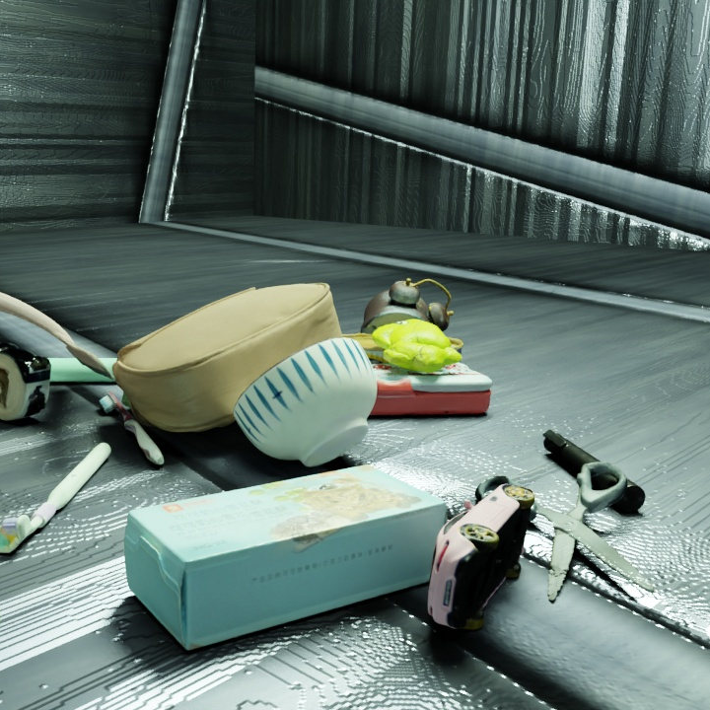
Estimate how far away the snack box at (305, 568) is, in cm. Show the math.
Endpoints: (126, 580), (446, 519)
True size ≈ 18.4 cm
Size in pixels = sqrt((446 - 126)^2 + (580 - 519)^2) = 326 px
Focal length ≈ 900 px
Distance = focal length * true size / size in pixels = 900 * 18.4 / 326 = 50.8 cm
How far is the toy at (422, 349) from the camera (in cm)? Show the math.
Endpoints: (380, 356), (461, 356)
True size ≈ 7.9 cm
Size in pixels = 461 - 380 = 81 px
Distance = focal length * true size / size in pixels = 900 * 7.9 / 81 = 87.8 cm
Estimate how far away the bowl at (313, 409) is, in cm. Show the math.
Endpoints: (247, 438), (371, 362)
True size ≈ 11.5 cm
Size in pixels = sqrt((371 - 247)^2 + (438 - 362)^2) = 145 px
Distance = focal length * true size / size in pixels = 900 * 11.5 / 145 = 71.4 cm
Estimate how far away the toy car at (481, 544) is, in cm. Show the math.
Endpoints: (498, 477), (459, 629)
True size ≈ 8.8 cm
Size in pixels = sqrt((498 - 459)^2 + (629 - 477)^2) = 157 px
Distance = focal length * true size / size in pixels = 900 * 8.8 / 157 = 50.4 cm
